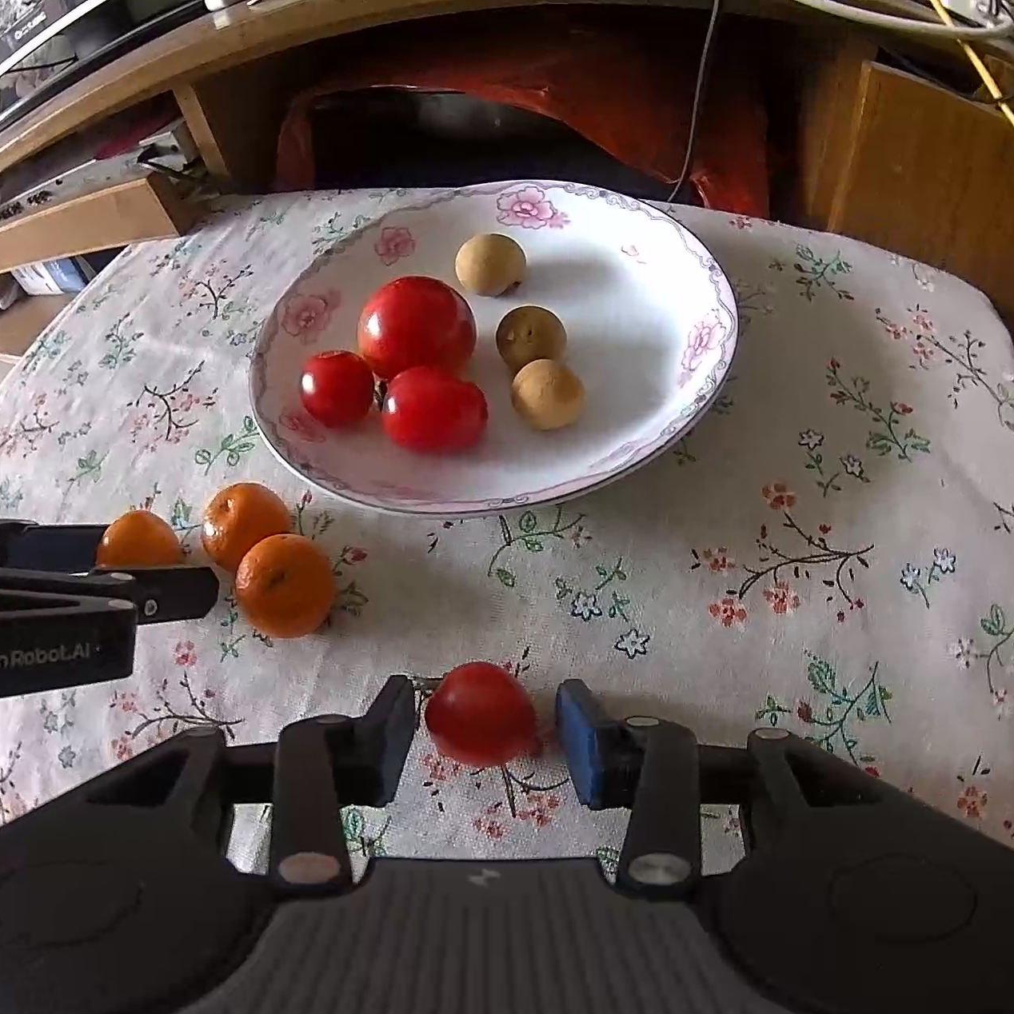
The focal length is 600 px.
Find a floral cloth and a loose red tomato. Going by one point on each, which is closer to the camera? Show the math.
Floral cloth: pixel (838, 494), depth ~ 17.6 cm
Loose red tomato: pixel (481, 713), depth ~ 13.2 cm
Compare the depths: 13.2 < 17.6
Closer to the camera: loose red tomato
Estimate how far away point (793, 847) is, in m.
0.056
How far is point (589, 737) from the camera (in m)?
0.103
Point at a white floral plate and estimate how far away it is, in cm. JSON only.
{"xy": [638, 238], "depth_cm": 21.9}
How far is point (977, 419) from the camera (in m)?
0.173
